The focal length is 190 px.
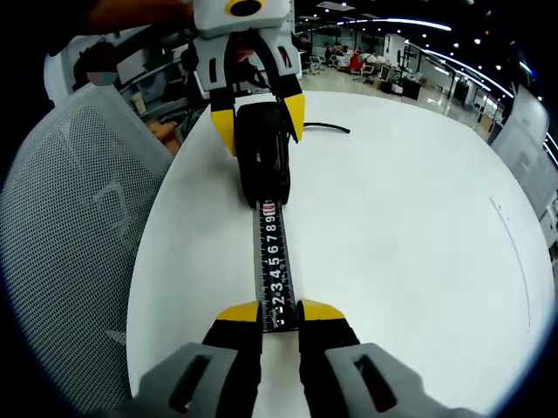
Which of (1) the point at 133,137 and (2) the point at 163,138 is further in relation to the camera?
(2) the point at 163,138

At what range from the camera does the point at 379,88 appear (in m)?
2.920

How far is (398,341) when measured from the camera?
0.099m

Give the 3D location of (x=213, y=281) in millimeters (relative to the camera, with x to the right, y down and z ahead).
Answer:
(-57, 55, 138)

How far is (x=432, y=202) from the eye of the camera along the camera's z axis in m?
0.182

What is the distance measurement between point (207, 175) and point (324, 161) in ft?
0.495

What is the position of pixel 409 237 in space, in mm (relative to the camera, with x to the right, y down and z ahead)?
(129, 22, 155)

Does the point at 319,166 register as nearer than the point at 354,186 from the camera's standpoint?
No

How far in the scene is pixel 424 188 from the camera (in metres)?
0.197

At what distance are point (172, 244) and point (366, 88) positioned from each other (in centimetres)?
432.3

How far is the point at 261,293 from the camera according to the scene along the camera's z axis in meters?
0.116

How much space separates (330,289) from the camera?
0.132 metres

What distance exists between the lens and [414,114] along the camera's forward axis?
1.281 ft

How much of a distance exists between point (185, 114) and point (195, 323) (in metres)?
1.405

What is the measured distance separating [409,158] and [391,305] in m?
0.234

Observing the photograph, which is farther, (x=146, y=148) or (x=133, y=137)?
(x=146, y=148)

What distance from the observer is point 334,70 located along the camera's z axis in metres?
3.945

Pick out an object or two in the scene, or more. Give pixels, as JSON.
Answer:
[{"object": "black cable", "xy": [330, 125]}]
